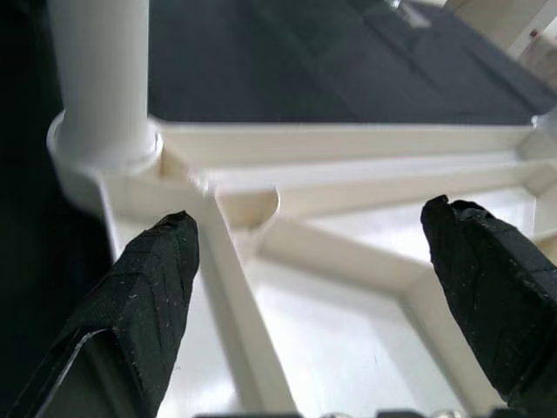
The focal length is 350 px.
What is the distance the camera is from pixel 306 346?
16.2cm

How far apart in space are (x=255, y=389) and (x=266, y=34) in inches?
13.61

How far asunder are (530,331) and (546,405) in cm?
1.3

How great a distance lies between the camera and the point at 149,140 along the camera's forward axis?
174 millimetres

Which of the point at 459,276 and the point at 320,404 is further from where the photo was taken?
the point at 320,404

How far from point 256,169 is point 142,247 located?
157 millimetres

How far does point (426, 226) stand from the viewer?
104mm

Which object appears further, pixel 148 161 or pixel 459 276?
pixel 148 161

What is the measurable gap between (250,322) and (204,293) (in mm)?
23

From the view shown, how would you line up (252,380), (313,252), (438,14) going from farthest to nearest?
(438,14) > (313,252) > (252,380)

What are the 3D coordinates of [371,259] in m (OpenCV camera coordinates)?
(0.048, 0.028, 0.182)

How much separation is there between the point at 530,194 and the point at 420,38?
1.194 ft

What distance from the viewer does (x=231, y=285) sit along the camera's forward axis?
14.9 centimetres

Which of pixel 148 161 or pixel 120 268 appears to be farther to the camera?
pixel 148 161

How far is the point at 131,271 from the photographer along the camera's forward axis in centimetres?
6.9

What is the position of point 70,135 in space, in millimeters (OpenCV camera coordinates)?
(-95, -32, 159)

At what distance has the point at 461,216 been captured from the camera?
0.087 meters

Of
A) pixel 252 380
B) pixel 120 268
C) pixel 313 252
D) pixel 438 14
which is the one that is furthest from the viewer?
pixel 438 14

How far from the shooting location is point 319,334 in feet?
0.551

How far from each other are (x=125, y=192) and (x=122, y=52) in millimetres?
57

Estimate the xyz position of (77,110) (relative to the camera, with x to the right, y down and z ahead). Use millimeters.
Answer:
(-87, -41, 151)

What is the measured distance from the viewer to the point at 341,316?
17.8 centimetres

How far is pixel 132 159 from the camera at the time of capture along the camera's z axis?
16.9cm
